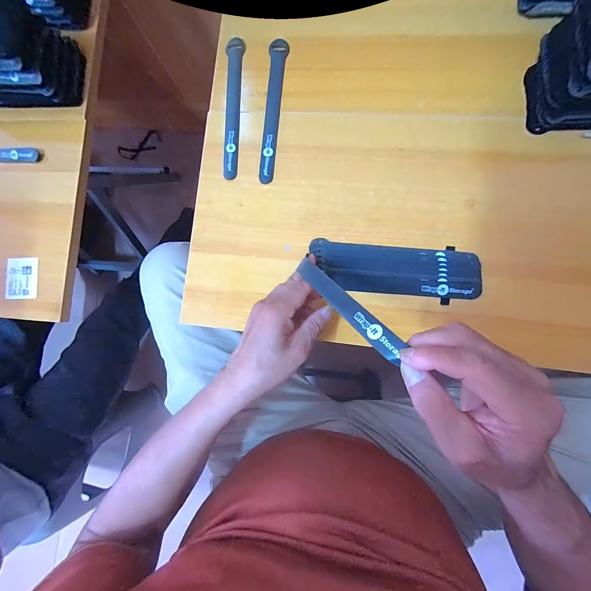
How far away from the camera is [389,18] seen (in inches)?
14.86

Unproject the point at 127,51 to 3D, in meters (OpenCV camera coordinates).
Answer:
(-0.510, -0.739, 0.786)

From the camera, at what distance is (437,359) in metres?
0.168

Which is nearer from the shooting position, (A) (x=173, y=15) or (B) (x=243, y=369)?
(B) (x=243, y=369)

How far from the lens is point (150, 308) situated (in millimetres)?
397

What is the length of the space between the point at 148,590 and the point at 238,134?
47.2 centimetres

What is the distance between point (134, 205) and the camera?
989 millimetres

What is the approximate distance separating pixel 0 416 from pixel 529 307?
894mm

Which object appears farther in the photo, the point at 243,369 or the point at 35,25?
the point at 35,25

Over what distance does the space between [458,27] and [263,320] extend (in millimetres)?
475

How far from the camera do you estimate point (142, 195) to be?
1002 mm

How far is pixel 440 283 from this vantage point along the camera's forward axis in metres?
0.308

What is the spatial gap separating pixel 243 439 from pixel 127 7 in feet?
3.814

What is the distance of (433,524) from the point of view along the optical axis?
258 mm

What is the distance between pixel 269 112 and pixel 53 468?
2.408 feet

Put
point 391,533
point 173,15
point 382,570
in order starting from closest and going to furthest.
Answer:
1. point 382,570
2. point 391,533
3. point 173,15

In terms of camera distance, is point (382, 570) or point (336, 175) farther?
point (336, 175)

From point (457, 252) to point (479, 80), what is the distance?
0.797 ft

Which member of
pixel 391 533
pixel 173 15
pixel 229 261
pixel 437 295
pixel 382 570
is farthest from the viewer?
pixel 173 15

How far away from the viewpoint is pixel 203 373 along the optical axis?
1.254 feet

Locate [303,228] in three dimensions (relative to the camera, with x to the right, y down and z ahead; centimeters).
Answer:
(1.0, -8.8, 33.7)

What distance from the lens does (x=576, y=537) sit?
19.4 centimetres

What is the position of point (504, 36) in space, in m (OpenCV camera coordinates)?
(0.264, -0.328, 0.329)
